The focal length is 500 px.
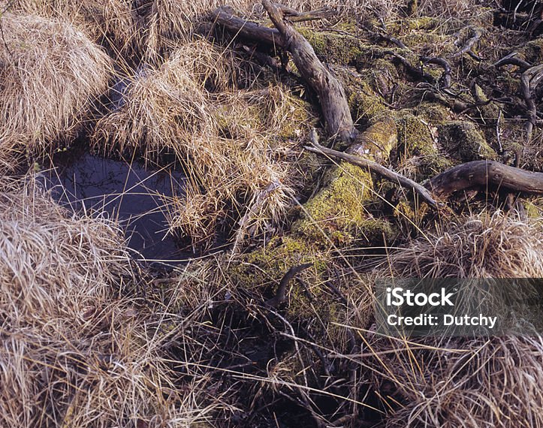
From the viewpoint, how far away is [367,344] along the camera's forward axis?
2.35 m

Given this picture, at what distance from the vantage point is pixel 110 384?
234cm

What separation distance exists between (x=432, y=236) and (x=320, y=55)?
2414 mm

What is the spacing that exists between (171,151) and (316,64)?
4.51 ft

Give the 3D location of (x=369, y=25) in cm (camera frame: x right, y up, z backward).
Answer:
(97, 188, -491)

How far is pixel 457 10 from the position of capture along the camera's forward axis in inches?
196

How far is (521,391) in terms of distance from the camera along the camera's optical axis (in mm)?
2016

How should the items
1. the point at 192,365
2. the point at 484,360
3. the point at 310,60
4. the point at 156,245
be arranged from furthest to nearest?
the point at 310,60
the point at 156,245
the point at 192,365
the point at 484,360

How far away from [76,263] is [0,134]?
1833 mm

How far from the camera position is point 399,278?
2.61m

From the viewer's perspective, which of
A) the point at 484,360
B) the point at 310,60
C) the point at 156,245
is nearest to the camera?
the point at 484,360

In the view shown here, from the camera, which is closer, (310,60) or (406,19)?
(310,60)

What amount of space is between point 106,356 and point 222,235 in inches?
48.1

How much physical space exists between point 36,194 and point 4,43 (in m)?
1.92

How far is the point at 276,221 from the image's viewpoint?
333cm

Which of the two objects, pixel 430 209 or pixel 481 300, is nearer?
pixel 481 300

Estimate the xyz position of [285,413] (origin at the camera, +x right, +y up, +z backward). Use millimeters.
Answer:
(68, -970, -2458)

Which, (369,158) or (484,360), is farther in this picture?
(369,158)

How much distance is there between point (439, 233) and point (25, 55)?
360 centimetres

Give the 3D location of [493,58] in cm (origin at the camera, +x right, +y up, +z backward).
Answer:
(203, 142, -446)

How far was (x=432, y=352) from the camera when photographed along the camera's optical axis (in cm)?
227

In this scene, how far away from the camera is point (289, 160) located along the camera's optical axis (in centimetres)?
378

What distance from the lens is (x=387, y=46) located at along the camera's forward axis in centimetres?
464
